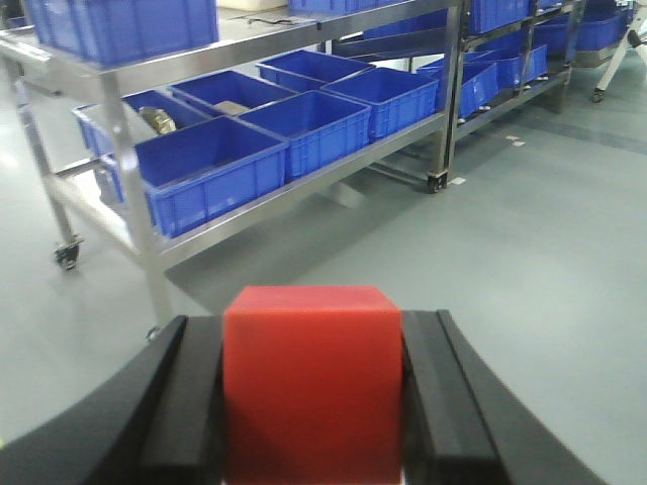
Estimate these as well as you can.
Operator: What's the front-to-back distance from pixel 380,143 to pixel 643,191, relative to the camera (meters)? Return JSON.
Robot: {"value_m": 0.36}
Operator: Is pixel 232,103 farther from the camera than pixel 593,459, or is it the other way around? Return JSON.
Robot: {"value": "pixel 232,103"}
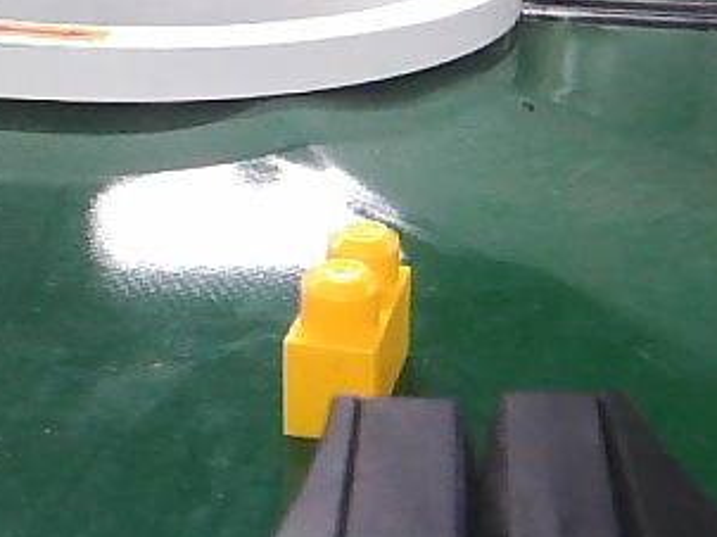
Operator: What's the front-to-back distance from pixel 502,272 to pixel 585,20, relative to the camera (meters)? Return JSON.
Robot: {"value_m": 0.36}
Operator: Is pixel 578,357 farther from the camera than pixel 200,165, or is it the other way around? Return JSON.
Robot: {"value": "pixel 200,165"}
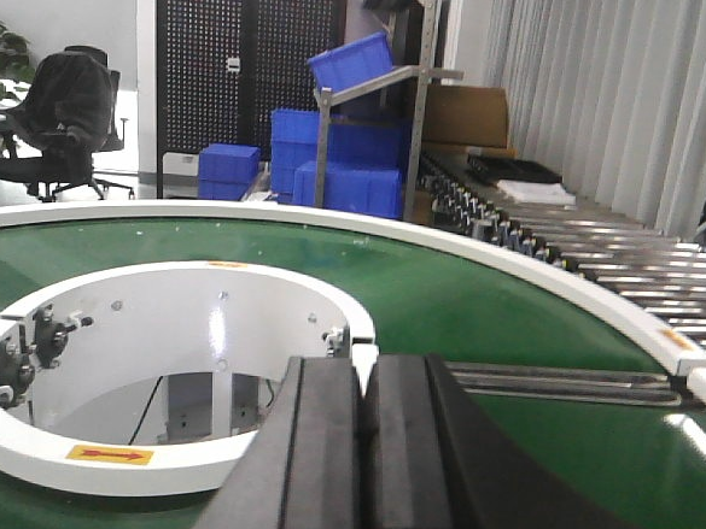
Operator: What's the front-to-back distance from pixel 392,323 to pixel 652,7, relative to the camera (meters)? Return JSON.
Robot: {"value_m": 1.32}
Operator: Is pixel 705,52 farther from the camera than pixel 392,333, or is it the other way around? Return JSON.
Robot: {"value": "pixel 705,52"}
